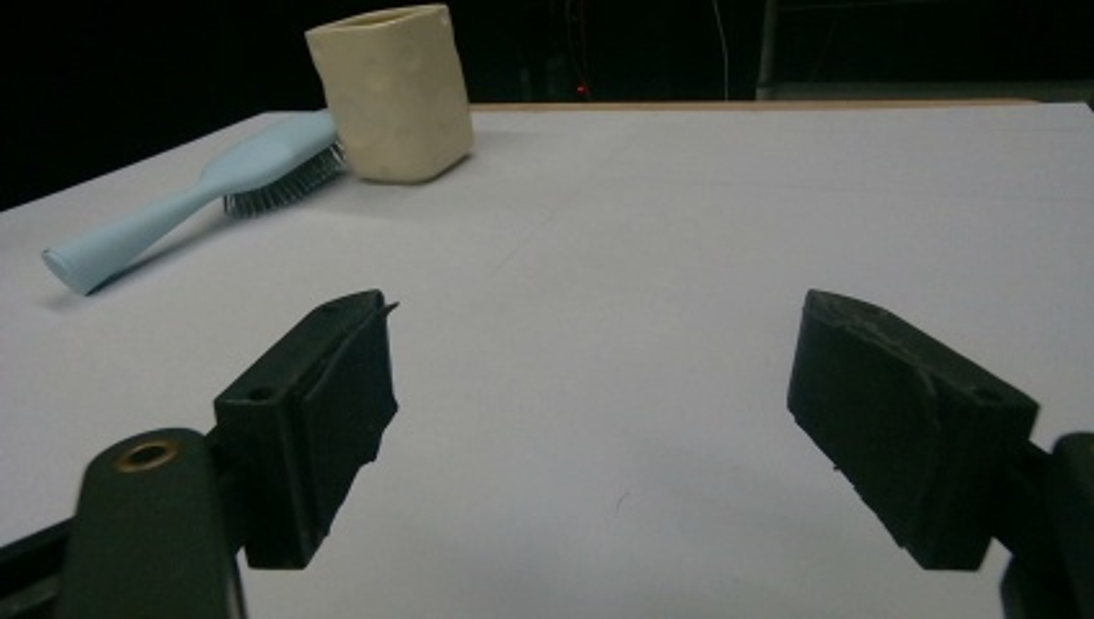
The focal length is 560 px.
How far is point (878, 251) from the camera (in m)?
0.26
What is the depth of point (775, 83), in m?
1.58
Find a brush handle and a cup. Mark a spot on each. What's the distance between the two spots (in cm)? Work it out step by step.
Brush handle: at (96, 254), depth ≈ 32.7 cm
Cup: at (385, 58), depth ≈ 35.6 cm
Gap in the image plane ≈ 20.6 cm
Depth gap = 35.6 - 32.7 = 2.9 cm
Distance = √(gap in the image plane² + depth gap²) = √(20.6² + 2.9²) = 20.8 cm
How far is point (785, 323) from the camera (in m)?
0.22
